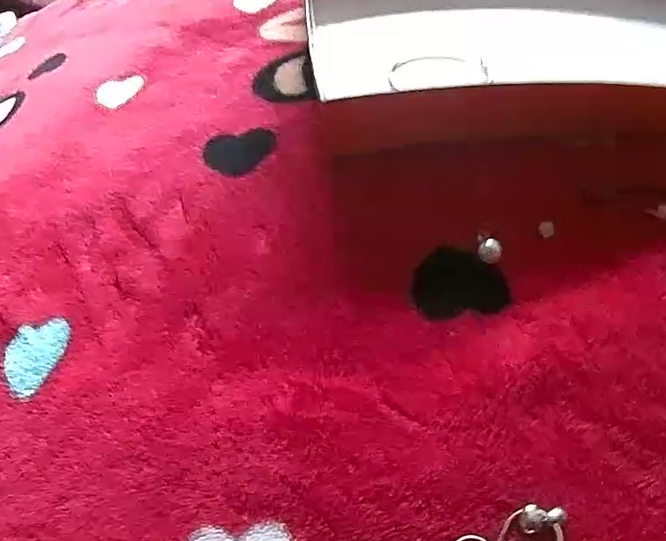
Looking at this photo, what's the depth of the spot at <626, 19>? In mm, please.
I'd say 291 millimetres.
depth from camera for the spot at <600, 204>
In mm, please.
It's roughly 187 millimetres from the lens.
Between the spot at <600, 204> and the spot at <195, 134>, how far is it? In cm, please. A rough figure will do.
roughly 18 centimetres
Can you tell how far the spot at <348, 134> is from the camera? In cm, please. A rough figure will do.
About 21 centimetres.
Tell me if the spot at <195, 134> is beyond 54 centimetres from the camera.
No.
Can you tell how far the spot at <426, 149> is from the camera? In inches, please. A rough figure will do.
I'd estimate 8 inches.
